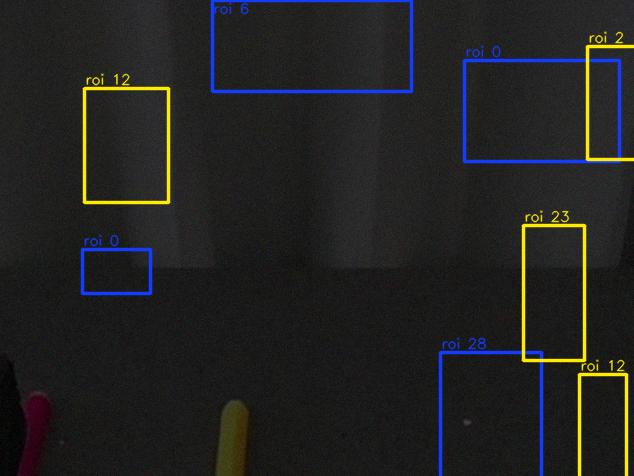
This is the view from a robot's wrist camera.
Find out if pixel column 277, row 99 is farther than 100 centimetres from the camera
Nope.
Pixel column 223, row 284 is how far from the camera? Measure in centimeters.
I'd estimate 64 centimetres.
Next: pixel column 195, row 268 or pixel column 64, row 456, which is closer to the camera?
The nearer one is pixel column 64, row 456.
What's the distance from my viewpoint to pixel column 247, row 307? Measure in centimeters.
Depth: 61 centimetres.
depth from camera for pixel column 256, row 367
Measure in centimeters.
Close to 56 centimetres.
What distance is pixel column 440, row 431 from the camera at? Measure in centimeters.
About 51 centimetres from the camera.
